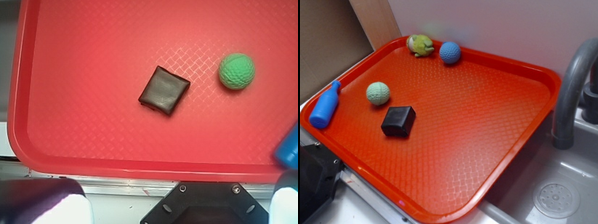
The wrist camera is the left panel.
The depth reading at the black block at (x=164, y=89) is 28.3 cm.
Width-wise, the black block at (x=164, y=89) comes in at 4.3 cm.
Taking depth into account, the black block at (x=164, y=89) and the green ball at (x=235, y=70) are 8.5 cm apart.
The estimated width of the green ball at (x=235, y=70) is 4.0 cm.
